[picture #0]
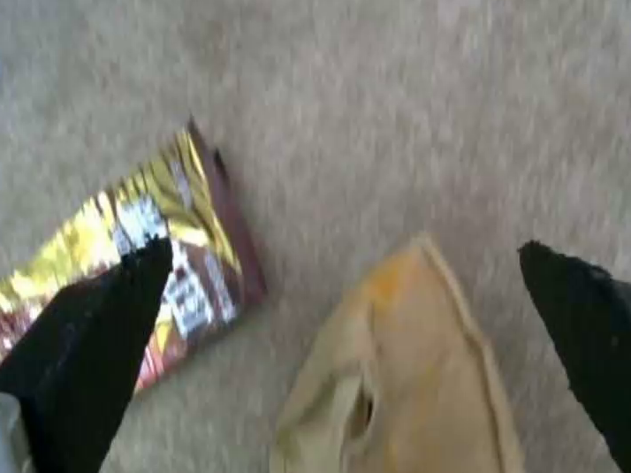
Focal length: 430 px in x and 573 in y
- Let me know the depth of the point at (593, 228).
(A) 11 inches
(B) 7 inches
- B
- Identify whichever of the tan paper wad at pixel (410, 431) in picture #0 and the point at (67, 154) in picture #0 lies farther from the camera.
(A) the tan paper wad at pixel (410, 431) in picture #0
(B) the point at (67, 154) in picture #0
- B
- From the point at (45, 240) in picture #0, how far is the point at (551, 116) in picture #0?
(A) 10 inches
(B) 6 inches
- A
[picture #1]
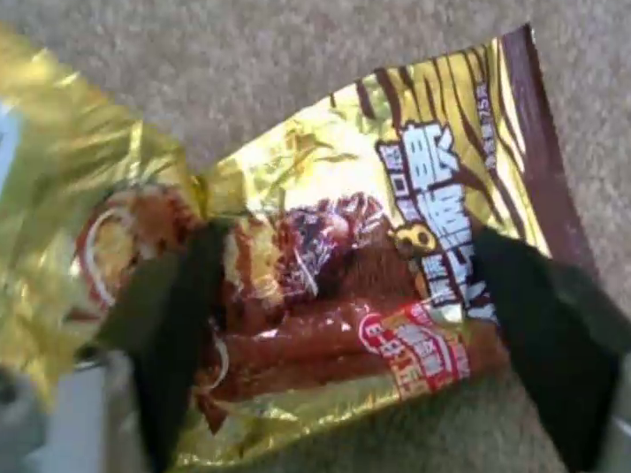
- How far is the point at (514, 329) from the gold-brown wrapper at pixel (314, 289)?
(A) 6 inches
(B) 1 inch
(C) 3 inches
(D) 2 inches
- D
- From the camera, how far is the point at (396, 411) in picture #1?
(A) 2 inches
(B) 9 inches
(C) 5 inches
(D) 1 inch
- C
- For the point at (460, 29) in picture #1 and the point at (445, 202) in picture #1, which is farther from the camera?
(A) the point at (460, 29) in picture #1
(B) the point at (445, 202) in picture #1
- A
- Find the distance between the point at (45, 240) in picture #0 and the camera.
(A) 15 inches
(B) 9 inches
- B
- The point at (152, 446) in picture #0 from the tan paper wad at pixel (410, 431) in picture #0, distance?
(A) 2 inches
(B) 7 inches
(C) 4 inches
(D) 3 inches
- C
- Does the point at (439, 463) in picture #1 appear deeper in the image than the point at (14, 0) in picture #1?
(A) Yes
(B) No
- B
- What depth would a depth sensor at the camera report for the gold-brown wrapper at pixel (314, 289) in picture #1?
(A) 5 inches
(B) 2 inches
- A
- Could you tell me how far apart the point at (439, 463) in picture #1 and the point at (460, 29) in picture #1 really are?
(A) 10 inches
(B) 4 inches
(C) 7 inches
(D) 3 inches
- B
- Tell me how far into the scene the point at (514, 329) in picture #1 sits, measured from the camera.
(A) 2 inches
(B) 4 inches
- B
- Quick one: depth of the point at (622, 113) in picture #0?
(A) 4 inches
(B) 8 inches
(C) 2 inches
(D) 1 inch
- B
